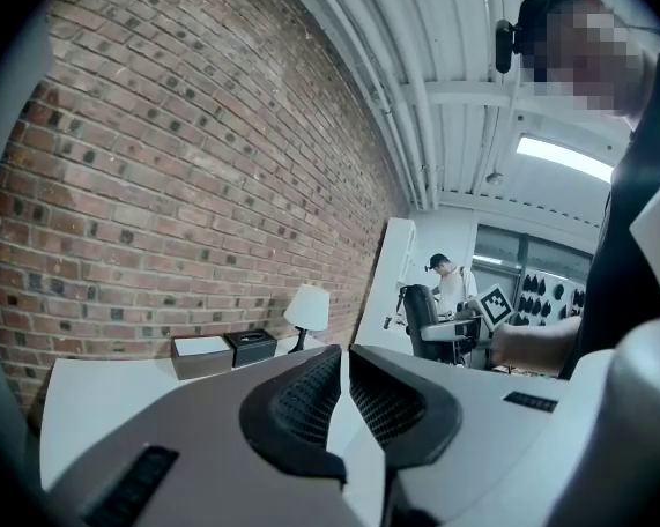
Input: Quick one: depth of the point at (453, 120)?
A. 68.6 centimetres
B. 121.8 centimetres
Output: B. 121.8 centimetres
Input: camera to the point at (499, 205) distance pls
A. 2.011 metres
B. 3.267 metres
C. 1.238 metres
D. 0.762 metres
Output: A. 2.011 metres
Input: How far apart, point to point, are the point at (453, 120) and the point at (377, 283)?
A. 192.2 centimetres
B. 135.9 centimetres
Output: A. 192.2 centimetres
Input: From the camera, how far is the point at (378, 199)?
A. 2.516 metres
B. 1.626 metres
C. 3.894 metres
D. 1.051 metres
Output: B. 1.626 metres
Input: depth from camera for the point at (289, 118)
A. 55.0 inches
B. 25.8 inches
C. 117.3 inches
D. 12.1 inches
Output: B. 25.8 inches
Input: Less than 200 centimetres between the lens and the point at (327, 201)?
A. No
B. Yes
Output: B. Yes
